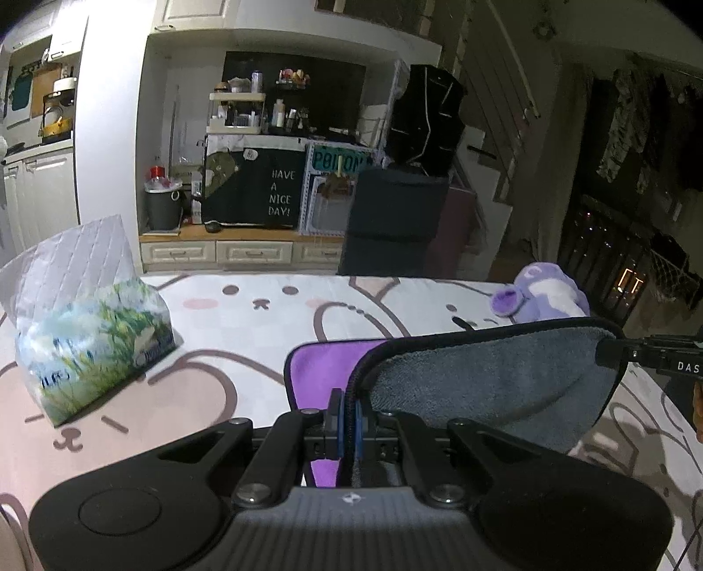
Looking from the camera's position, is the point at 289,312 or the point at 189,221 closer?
the point at 289,312

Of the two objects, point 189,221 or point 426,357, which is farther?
point 189,221

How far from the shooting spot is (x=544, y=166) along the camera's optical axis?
2.434m

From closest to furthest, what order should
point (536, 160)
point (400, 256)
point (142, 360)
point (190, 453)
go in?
point (190, 453) < point (142, 360) < point (400, 256) < point (536, 160)

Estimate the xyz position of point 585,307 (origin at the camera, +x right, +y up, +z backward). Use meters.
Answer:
(0.487, 0.028, -0.550)

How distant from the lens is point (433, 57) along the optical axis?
1.441m

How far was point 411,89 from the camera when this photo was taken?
1540 millimetres

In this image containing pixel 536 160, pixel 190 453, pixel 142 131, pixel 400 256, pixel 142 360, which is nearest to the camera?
pixel 190 453

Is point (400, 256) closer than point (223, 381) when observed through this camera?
No

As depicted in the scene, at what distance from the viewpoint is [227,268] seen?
1.988 meters

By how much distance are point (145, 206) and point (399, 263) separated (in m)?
1.597

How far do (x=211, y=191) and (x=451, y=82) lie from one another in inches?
63.83

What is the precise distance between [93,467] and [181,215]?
6.642 feet

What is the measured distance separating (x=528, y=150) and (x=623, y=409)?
283.5 cm

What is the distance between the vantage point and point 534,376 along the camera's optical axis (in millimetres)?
205

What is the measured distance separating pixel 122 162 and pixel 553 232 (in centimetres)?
338.5

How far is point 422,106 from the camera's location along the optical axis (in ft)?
5.281

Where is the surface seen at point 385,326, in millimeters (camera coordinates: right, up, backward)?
(49, -8, -452)

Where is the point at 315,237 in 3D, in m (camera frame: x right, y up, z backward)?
(-0.217, 0.526, -2.038)

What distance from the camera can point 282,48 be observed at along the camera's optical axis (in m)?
1.540

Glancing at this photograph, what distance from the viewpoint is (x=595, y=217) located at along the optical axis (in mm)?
2210

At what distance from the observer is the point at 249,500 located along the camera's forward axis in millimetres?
57

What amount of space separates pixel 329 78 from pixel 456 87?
0.849m
